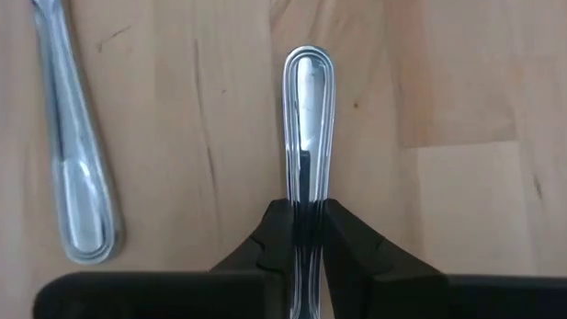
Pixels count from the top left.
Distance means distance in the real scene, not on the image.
What is the direct line distance between the spot at [237, 43] and the spot at [493, 31]?
Answer:
Approximately 9.6 cm.
Estimate the camera's range to the spot at [330, 67].
Answer:
Approximately 10.6 cm.
i need the depth for the spot at [28, 302]
Answer:
Approximately 9.9 cm.
please estimate depth for the spot at [43, 224]
Answer:
Approximately 9.9 cm.
Quick one: depth of the spot at [237, 43]?
Answer:
Approximately 10.7 cm.
Tell me the distance between the camera and the spot at [493, 31].
Answer:
Approximately 11.1 cm.
Is the spot at [134, 214] more than 20 cm from where the picture was taken?
Answer:
No.
Distance, the spot at [28, 302] to the spot at [134, 214]?
Answer:
Approximately 4.5 cm.
